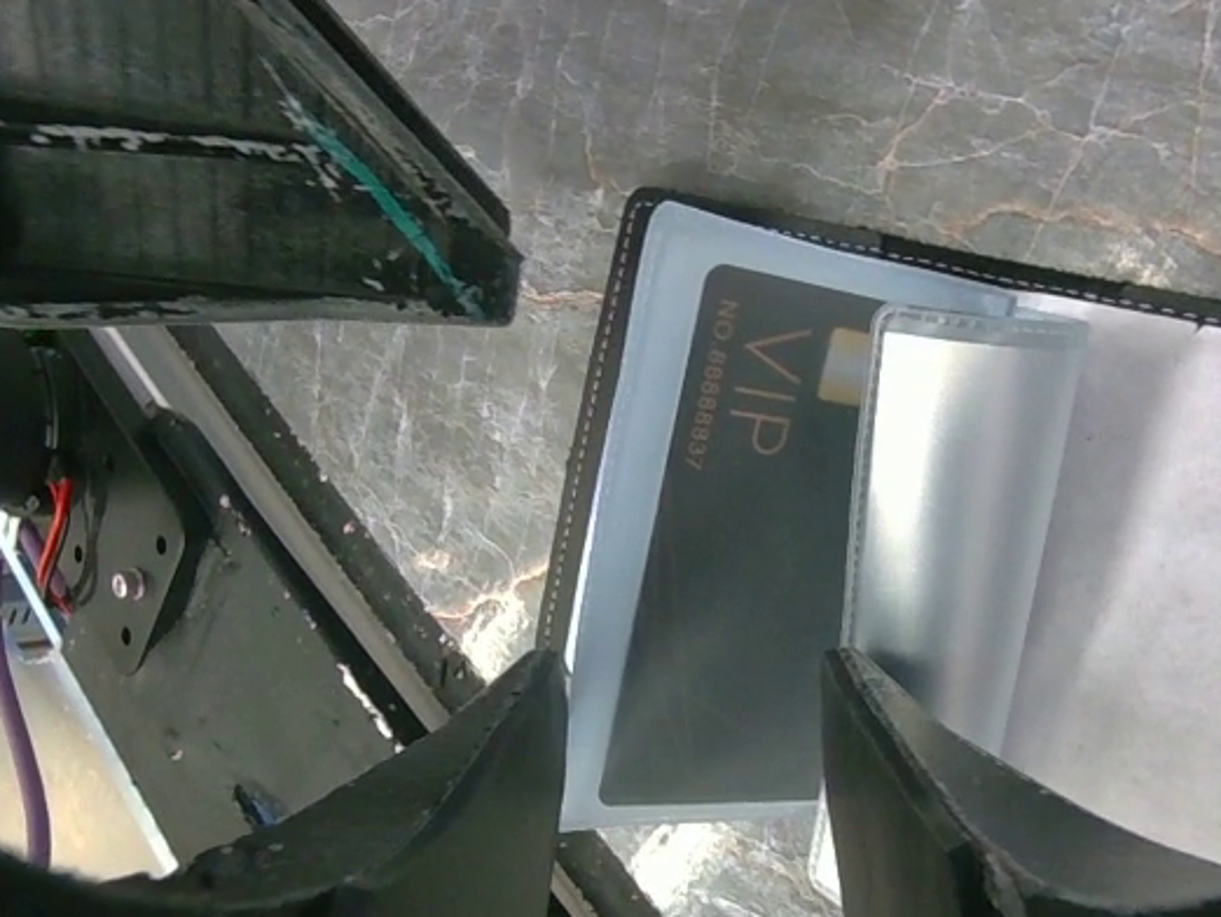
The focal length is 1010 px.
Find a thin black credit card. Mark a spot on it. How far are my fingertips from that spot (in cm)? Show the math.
Where the fingertips would meet: at (693, 670), depth ≈ 14.9 cm
Thin black credit card: at (737, 621), depth ≈ 17.3 cm
Forward = object depth − fingertip depth = 17.3 − 14.9 = 2.4 cm
Right of the fingertips ≈ 0.7 cm
Down from the fingertips ≈ -0.6 cm
Distance = √(forward² + right² + down²) = √(2.4² + 0.7² + (-0.6)²) = 2.6 cm
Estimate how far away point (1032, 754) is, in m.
0.163
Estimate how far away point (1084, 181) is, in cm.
15.9
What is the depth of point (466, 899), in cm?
8.7
